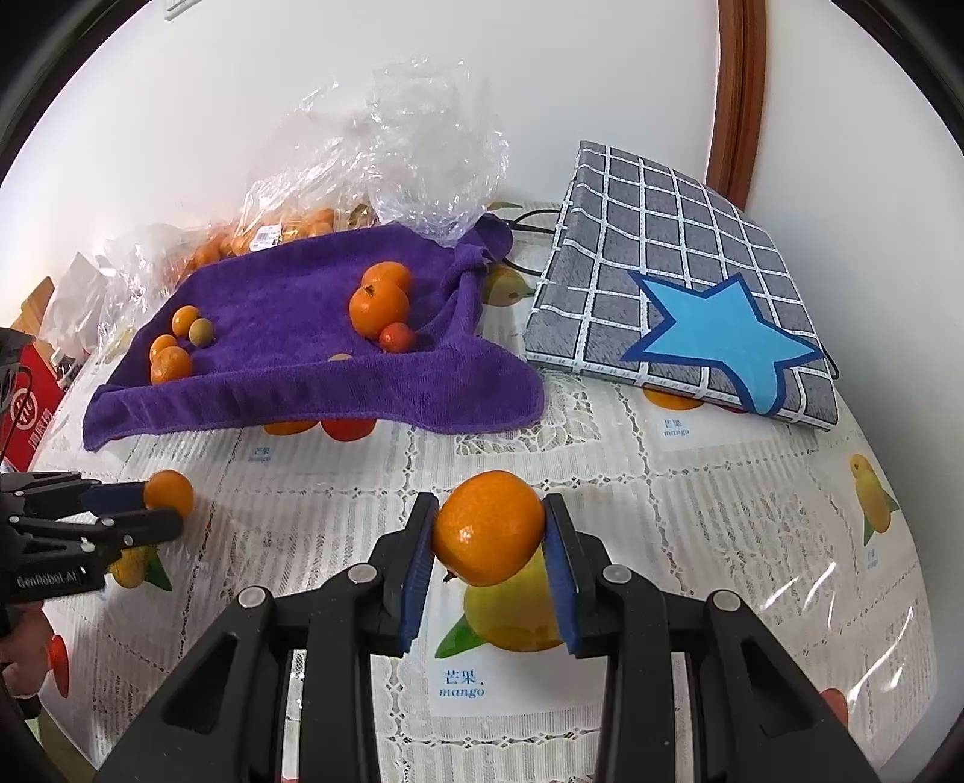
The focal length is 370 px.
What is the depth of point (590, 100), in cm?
36.3
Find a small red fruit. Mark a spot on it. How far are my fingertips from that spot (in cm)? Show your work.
Where the fingertips would meet: at (492, 512), depth ≈ 12.9 cm
Small red fruit: at (396, 338), depth ≈ 22.4 cm
Ahead = object depth − fingertip depth = 22.4 − 12.9 = 9.5 cm
Right of the fingertips ≈ -5.8 cm
Down from the fingertips ≈ -8.1 cm
Straight-line distance = √(ahead² + right² + down²) = √(9.5² + (-5.8)² + (-8.1)²) = 13.8 cm
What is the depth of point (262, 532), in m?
0.162
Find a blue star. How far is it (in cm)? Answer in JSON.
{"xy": [714, 327], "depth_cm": 22.6}
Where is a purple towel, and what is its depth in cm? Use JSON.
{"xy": [276, 305], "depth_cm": 29.6}
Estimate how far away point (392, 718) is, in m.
0.106
